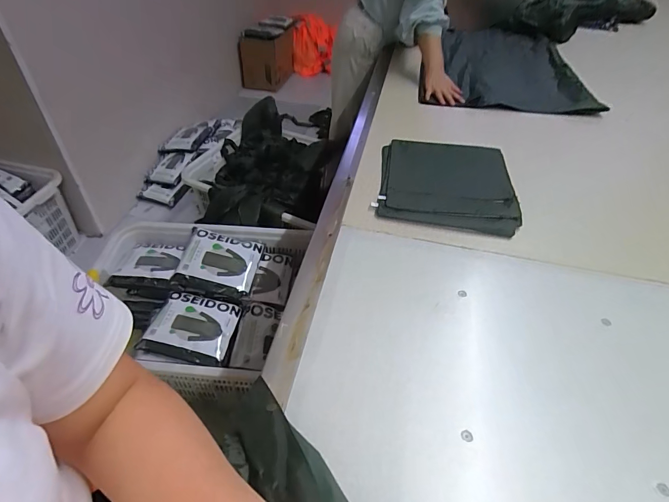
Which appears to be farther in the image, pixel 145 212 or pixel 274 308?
pixel 145 212

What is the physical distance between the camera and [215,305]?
1.217 m

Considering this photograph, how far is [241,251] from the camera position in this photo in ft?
4.237

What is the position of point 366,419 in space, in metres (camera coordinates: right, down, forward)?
(0.040, 0.227, 0.518)

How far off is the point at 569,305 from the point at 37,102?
5.560ft

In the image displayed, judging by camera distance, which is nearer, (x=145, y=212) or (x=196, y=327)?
(x=196, y=327)

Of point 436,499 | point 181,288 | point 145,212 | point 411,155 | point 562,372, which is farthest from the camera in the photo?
point 145,212

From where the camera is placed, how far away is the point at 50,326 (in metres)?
0.201

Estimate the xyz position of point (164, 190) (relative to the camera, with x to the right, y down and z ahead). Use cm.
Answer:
(-92.0, -32.7, 193.9)

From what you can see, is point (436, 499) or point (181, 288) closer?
point (436, 499)

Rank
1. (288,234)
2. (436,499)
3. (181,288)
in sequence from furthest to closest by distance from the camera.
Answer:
(288,234)
(181,288)
(436,499)

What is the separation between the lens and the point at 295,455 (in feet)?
1.269

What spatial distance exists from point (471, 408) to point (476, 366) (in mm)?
69

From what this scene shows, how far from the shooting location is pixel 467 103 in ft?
3.947

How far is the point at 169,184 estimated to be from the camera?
192.1 cm

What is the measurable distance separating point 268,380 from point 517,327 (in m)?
0.400

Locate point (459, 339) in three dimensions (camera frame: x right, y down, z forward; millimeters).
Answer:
(191, 139, 619)

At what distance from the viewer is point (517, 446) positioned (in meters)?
0.514

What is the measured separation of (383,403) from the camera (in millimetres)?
536

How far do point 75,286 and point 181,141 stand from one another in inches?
81.03

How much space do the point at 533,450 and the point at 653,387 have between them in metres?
0.214

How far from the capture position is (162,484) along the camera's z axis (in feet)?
0.791

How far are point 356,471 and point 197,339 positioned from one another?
2.487 feet
